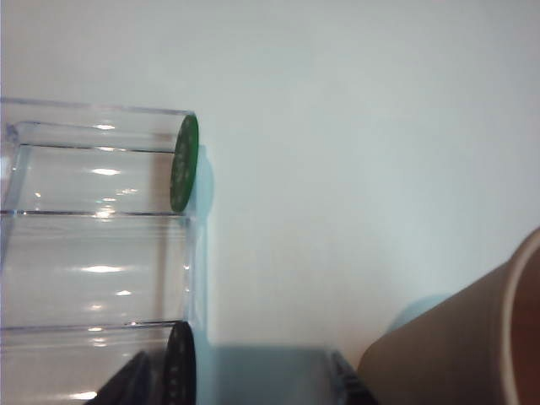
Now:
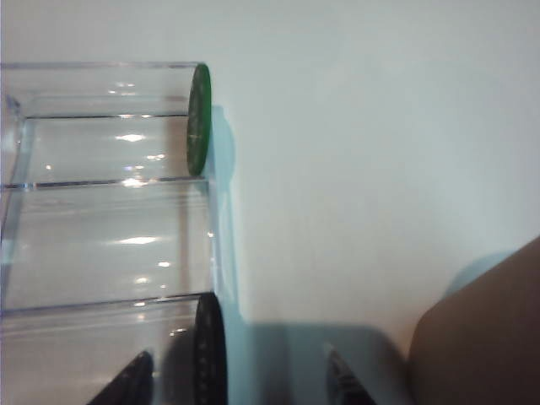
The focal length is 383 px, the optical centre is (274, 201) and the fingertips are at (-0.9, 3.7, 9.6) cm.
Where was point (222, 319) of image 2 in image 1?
[193, 345]
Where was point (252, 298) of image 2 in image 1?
[220, 324]
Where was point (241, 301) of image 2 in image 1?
[210, 327]
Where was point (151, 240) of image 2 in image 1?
[131, 268]
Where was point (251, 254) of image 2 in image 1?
[221, 285]
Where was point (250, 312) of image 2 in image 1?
[217, 338]
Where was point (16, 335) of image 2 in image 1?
[2, 350]
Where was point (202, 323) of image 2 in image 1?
[175, 349]
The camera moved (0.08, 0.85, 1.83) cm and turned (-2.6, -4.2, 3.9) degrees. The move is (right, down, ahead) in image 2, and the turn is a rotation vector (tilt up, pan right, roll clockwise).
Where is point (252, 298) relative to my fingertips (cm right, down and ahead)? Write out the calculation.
In image 1: (220, 324)
Lens distortion: small
With the camera's turn undone = (220, 324) rotated by (2.6, 4.2, -3.9) degrees = (257, 307)
Disparity in y = 307 - 298 = 9 px, too small to triangulate
Depth by eye: about 13.3 cm
Right of the camera = (x - centre x) * depth / focal length = (252 - 274) * 13.3 / 383 = -0.8 cm
Down from the camera = (y - centre y) * depth / focal length = (298 - 201) * 13.3 / 383 = 3.4 cm
Offset = (right, down, depth) - fingertips = (-0.8, 3.4, 13.3) - (-0.9, 3.7, 9.6) = (0.1, -0.3, 3.7) cm
Between the fingers? no
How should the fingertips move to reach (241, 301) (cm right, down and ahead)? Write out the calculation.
In image 1: (210, 327)
Lens distortion: small
With the camera's turn undone = (210, 327) rotated by (2.6, 4.2, -3.9) degrees = (247, 310)
Disparity in y = 310 - 301 = 9 px, too small to triangulate
Depth by eye: about 13.1 cm
Right of the camera = (x - centre x) * depth / focal length = (241 - 274) * 13.1 / 383 = -1.1 cm
Down from the camera = (y - centre y) * depth / focal length = (301 - 201) * 13.1 / 383 = 3.4 cm
Offset = (right, down, depth) - fingertips = (-1.1, 3.4, 13.1) - (-0.9, 3.7, 9.6) = (-0.2, -0.3, 3.5) cm
Between the fingers? no
